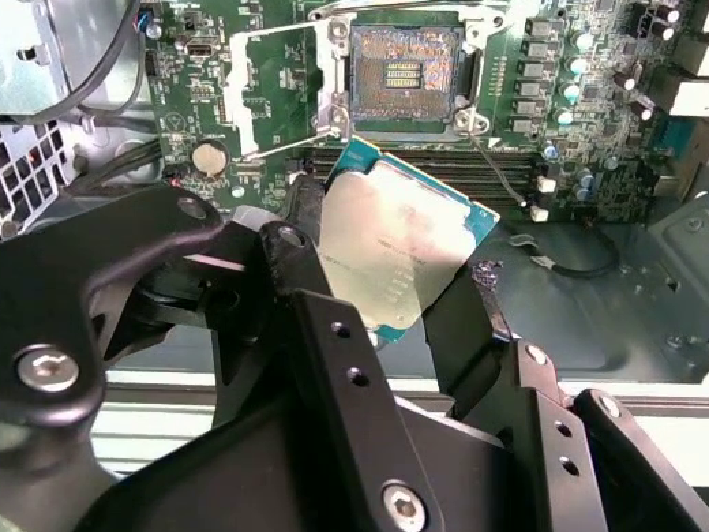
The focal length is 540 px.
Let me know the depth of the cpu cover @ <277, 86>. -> Roughly 30.3 centimeters.
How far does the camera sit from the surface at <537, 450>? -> Roughly 8.5 centimeters.
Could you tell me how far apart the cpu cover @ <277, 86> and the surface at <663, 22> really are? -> Roughly 20.3 centimeters.
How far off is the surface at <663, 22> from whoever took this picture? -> Roughly 27.5 centimeters.
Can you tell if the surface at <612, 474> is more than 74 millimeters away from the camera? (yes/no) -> Yes.
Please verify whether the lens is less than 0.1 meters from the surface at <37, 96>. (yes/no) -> No.
